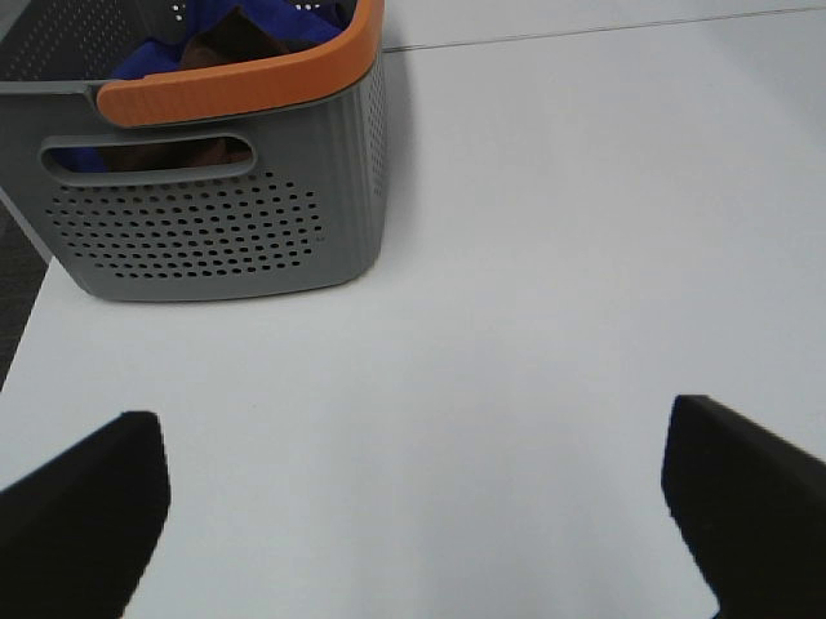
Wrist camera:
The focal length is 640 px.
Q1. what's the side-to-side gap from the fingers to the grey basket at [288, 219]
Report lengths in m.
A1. Left 0.075 m

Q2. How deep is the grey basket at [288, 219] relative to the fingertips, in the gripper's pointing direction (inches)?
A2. 11.8 in

